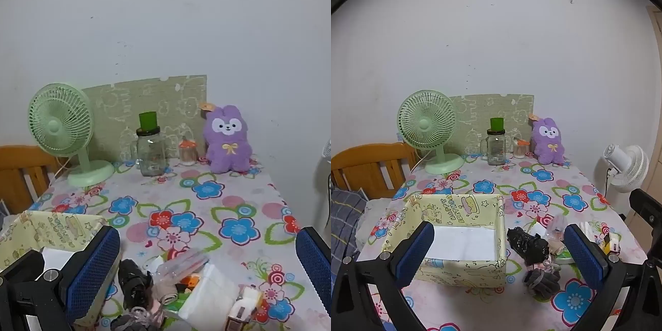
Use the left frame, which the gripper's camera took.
The range from the camera to the white cloth at (213, 300) is 220mm.
The distance from the camera to pixel (117, 207) comes out to 541mm.
Pixel (212, 119) and the white cloth at (213, 300) are 550mm apart.
The camera sees pixel (65, 170) at a depth of 809mm.
The camera is separated from pixel (212, 119) by 668mm.
Seen from the camera, pixel (124, 20) lies at a depth of 620mm.
The real-world distance between pixel (124, 20) and pixel (117, 207) is approximately 592mm.
